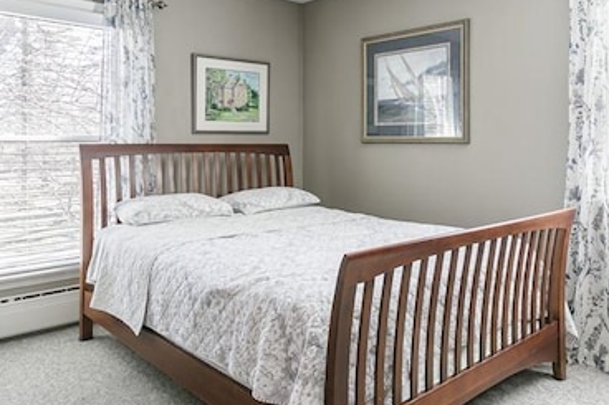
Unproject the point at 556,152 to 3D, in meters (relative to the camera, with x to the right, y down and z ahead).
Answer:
(1.56, -0.31, 3.13)

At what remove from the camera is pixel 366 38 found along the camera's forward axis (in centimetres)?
424

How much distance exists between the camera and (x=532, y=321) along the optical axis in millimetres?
2670

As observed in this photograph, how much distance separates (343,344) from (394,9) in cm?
311

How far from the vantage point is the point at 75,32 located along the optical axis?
11.8 ft

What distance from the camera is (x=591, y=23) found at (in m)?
2.76

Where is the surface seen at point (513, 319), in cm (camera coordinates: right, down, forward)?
(102, 56, 255)

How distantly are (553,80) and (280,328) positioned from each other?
2341 millimetres

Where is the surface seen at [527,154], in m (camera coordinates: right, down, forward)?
(1.44, -0.32, 3.29)

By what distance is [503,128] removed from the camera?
339 cm

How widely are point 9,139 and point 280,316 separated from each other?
8.19ft

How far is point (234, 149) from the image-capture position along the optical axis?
4.30 m

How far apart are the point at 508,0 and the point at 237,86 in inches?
90.6

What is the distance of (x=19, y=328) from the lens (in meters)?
3.58

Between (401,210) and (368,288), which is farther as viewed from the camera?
(401,210)

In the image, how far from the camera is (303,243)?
2802mm

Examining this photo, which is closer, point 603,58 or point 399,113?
point 603,58

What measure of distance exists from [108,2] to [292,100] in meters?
1.86

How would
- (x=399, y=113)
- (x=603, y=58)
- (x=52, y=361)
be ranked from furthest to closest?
1. (x=399, y=113)
2. (x=52, y=361)
3. (x=603, y=58)

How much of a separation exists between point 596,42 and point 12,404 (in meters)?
3.56

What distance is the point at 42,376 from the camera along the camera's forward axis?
10.0ft

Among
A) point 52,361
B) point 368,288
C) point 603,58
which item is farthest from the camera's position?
point 52,361
